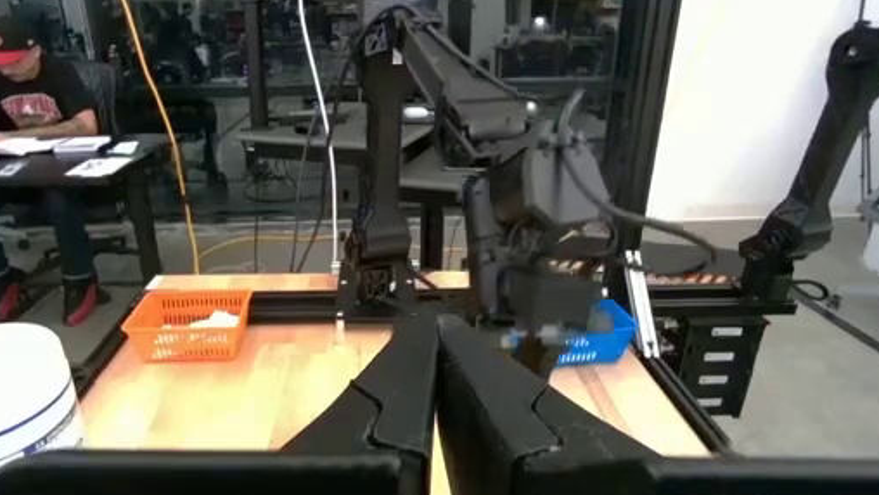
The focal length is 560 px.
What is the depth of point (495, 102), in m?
0.486
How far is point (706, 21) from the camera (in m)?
2.878
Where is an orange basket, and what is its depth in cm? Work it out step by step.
Location: (165, 340)
Edges: (121, 327), (246, 324)
Apparent size = √((246 - 121)² + (327 - 324)²) = 125 px
Physical size ≈ 16.4 cm
Depth = focal length · physical size / apparent size = 560 · 16.4 / 125 = 73.5 cm
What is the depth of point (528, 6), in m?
3.207
